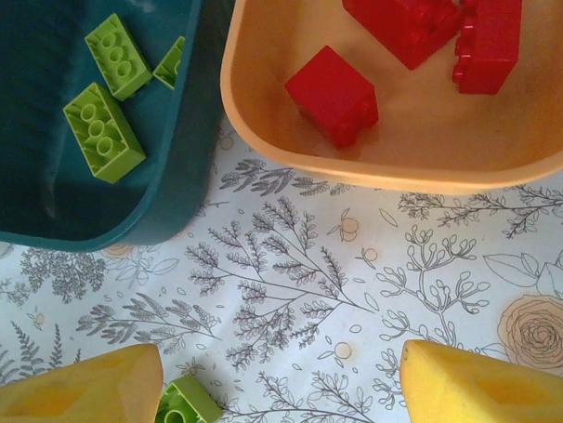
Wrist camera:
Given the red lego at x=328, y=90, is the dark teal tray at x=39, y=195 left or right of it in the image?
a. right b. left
b
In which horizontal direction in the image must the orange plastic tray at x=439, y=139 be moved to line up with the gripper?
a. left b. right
a
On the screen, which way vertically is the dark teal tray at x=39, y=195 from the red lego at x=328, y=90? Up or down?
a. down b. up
a
